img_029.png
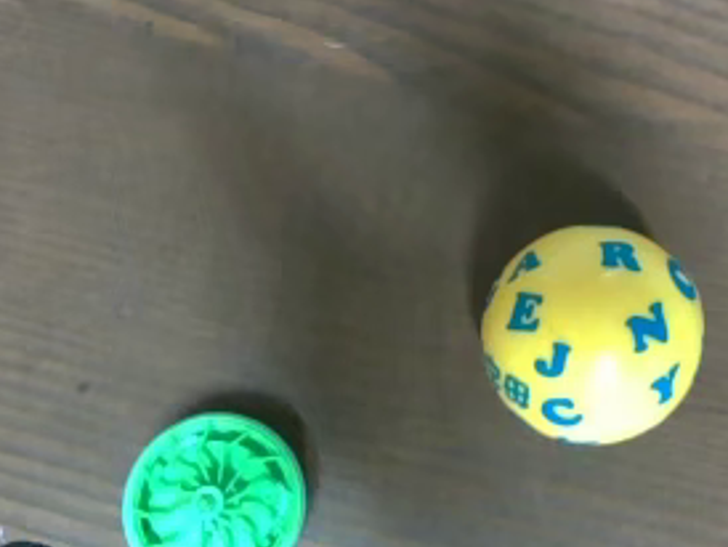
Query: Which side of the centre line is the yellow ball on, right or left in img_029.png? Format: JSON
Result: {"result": "right"}
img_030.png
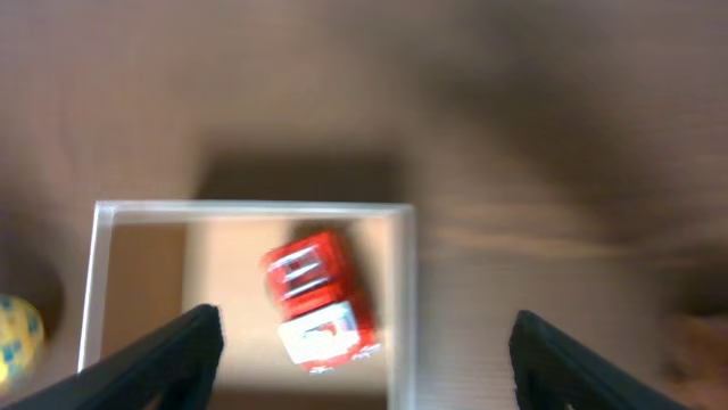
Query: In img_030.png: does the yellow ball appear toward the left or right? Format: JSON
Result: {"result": "left"}
